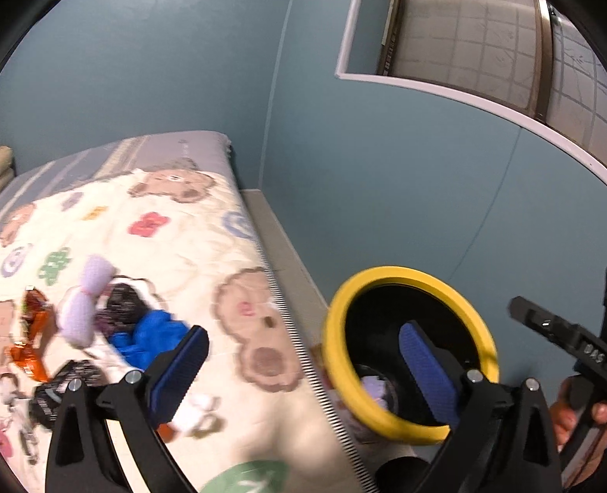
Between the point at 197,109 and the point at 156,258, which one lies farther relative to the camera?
the point at 197,109

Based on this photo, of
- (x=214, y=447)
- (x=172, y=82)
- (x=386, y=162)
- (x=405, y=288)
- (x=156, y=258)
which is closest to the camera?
(x=214, y=447)

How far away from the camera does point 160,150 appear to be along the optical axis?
35.51 inches

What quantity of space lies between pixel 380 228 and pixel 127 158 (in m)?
1.080

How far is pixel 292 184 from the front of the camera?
46.97 inches

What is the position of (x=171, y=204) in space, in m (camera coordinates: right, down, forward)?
(-0.275, -0.090, 0.443)

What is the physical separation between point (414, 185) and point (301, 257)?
743 mm

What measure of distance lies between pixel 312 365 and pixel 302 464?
0.398 feet

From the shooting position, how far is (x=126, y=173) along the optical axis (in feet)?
1.810

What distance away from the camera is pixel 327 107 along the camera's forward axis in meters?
0.808

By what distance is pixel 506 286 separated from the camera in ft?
1.036

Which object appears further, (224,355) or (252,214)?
(252,214)

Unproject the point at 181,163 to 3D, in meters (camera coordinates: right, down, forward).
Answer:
(-0.377, -0.262, 0.643)

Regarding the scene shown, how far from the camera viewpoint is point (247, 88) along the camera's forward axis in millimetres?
1273

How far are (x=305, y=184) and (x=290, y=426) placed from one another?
3.240ft

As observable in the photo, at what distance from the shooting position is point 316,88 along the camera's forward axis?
859mm

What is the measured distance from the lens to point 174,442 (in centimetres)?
14.3

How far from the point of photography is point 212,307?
28.1 cm

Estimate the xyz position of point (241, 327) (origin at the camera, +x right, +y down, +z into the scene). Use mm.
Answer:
(-73, 96, 266)

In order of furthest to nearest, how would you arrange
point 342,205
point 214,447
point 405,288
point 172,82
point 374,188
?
point 172,82 → point 342,205 → point 374,188 → point 405,288 → point 214,447

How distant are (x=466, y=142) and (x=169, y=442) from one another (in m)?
0.641

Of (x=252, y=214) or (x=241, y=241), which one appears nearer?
(x=241, y=241)

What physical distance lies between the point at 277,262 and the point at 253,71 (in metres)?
1.224
